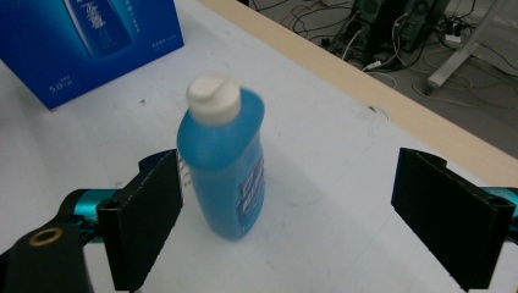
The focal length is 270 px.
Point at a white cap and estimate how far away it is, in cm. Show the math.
Position in the image: (213, 90)
Opposite edges: (187, 99), (240, 99)
Apparent span = 240 - 187 = 53 px
Actual span: about 3.4 cm
Distance = focal length * actual span / apparent span = 270 * 3.4 / 53 = 17.3 cm
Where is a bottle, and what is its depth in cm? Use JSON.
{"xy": [220, 149], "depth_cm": 18.2}
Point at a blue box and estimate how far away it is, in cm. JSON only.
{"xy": [76, 42], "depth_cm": 37.5}
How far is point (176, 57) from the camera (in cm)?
48.3
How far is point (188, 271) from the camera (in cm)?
27.6
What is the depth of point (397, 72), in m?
1.60
